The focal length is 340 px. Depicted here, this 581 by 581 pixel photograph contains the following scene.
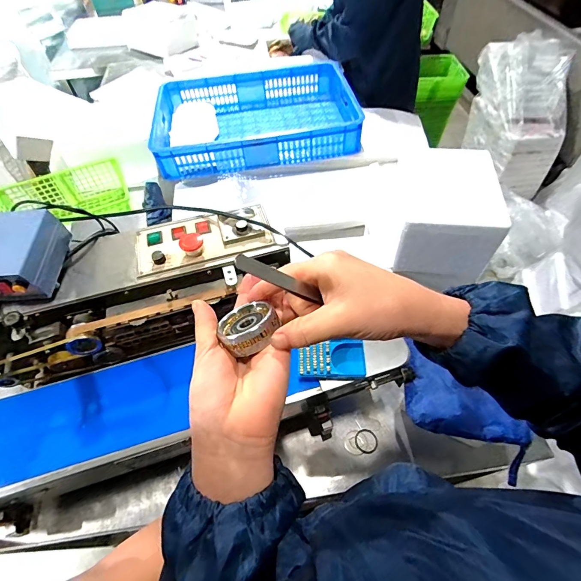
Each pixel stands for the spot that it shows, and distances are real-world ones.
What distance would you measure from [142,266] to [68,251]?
132 mm

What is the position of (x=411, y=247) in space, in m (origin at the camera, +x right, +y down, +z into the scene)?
(0.226, -0.081, 0.639)

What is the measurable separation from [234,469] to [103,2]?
108.30 inches

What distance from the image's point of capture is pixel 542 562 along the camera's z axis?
0.181 metres

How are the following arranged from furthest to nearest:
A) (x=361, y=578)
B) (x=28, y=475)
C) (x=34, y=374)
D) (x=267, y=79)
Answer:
(x=267, y=79) > (x=34, y=374) > (x=28, y=475) > (x=361, y=578)

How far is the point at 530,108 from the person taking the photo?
2060 millimetres

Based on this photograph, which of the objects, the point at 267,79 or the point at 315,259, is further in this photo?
the point at 267,79

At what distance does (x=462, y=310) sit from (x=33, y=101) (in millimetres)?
1871

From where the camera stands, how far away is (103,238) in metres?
0.612

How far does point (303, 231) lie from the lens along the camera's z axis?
932 millimetres

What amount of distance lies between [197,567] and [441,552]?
14.0 centimetres

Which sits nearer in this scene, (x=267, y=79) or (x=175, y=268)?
(x=175, y=268)

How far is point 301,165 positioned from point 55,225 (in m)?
0.680

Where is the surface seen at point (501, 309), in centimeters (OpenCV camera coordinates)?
(14.5, 1.3, 23.7)

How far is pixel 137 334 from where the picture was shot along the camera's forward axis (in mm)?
555

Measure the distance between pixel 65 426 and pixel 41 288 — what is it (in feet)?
0.686

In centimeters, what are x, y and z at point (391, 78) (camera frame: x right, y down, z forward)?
(40.6, -85.0, 137.7)

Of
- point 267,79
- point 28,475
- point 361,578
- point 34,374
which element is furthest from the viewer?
point 267,79

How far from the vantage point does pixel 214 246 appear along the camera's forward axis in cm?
57.2

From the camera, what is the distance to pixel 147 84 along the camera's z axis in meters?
1.444

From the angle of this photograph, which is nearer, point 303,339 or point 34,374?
point 303,339

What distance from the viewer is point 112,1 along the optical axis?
204.5cm

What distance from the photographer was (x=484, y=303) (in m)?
0.244
